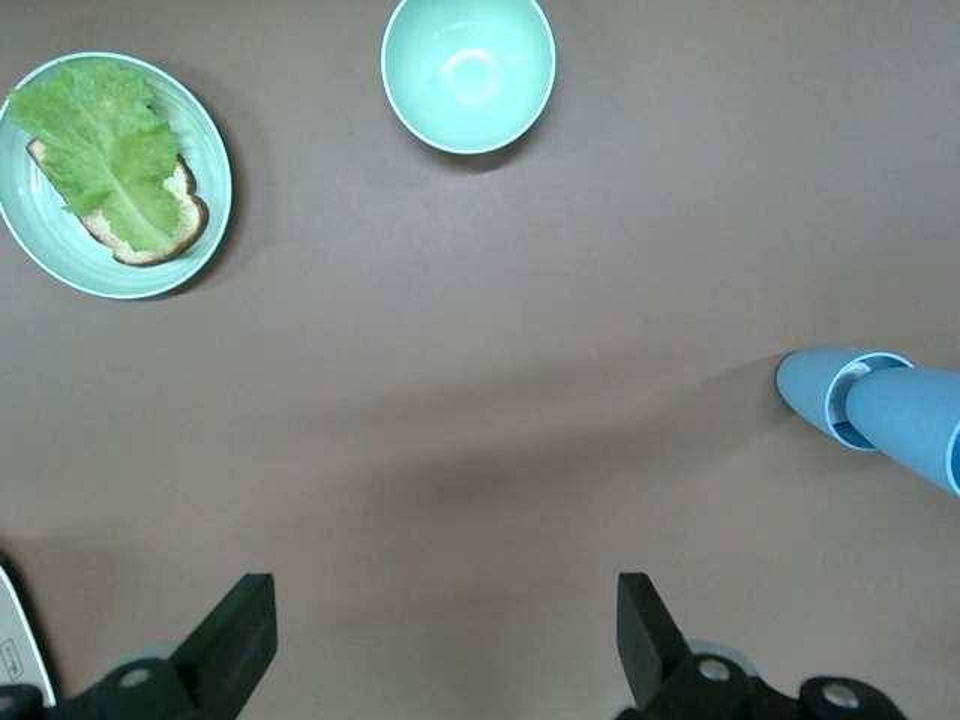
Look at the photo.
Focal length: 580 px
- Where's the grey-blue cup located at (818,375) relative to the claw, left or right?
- Right.
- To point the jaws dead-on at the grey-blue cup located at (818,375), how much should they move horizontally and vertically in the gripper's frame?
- 11.0 inches right / 1.1 inches up.
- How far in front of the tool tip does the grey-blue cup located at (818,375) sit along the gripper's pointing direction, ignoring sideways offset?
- 12.0 inches.
